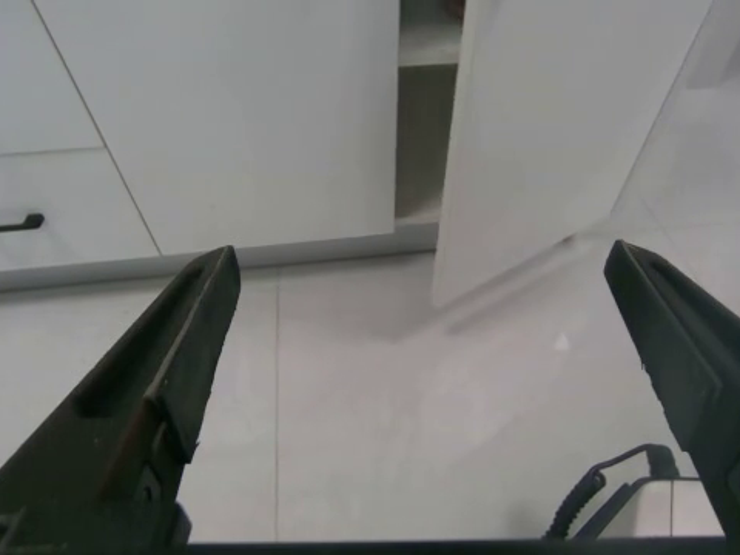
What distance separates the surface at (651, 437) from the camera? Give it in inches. About 29.1 in.
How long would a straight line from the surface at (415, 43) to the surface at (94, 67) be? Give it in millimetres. About 376 mm.
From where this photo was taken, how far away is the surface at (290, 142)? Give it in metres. About 0.703 m.
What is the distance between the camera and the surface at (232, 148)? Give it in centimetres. About 70.0 cm.
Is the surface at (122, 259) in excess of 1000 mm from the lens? Nope.
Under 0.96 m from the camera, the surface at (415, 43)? Yep.
